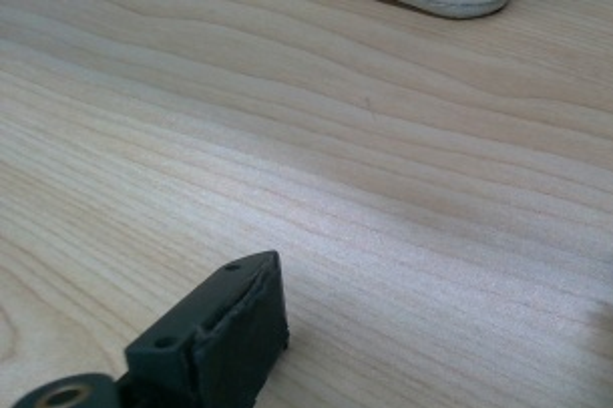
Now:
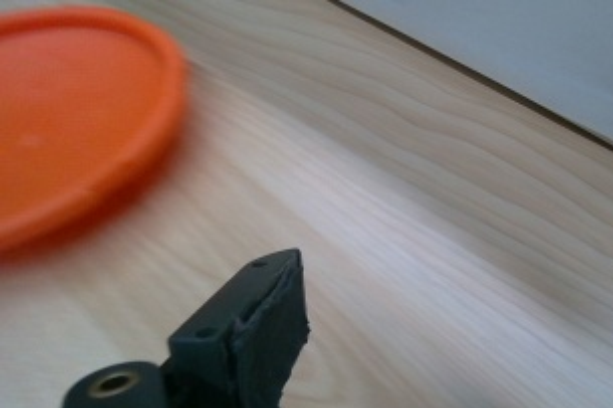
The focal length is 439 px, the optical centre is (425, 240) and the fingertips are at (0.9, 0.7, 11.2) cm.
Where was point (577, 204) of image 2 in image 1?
[346, 66]
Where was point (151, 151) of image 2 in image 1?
out of view
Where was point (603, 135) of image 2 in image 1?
out of view
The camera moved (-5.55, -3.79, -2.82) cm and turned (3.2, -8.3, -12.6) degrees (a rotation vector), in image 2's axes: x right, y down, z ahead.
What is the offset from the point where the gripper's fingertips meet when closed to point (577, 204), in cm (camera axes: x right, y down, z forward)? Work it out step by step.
Same point in image 1: (346, 66)
Lens distortion: small
Without the rotation = (346, 66) rotated by (-3.2, 8.3, 12.6) degrees = (447, 89)
Parallax in x = 447 − 577 = -130 px
Pixels from centre = 447 − 425 = 22 px
Depth = (focal length × move right − pixels from centre × move ahead) ÷ parallax = (439 × (-5.55) − 22 × (-2.82)) ÷ (-130) = (-2436.45 − (-62.04)) ÷ (-130) = -2374.41 ÷ (-130) = 18.3 cm
Right of the camera = (x − centre x) × depth ÷ focal length = (577 − 425) × 18.3 ÷ 439 = 6.3 cm
Down from the camera = (y − centre y) × depth ÷ focal length = (204 − 240) × 18.3 ÷ 439 = -1.5 cm
Offset = (right, down, depth) − fingertips = (6.3, -1.5, 18.3) − (0.9, 0.7, 11.2) = (5.4, -2.2, 7.1) cm
Would closing now pinch that exact spot? no
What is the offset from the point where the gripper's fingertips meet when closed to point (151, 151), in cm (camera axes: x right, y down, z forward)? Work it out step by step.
Same point in image 1: out of view, so can't triangulate
Depth by eye ≈ 17.8 cm
Right of the camera = (x − centre x) × depth ÷ focal length = (151 − 425) × 17.8 ÷ 439 = -11.1 cm
Down from the camera = (y − centre y) × depth ÷ focal length = (151 − 240) × 17.8 ÷ 439 = -3.6 cm
Offset = (right, down, depth) − fingertips = (-11.1, -3.6, 17.8) − (0.9, 0.7, 11.2) = (-12.0, -4.3, 6.6) cm
Would closing now pinch that exact spot? no
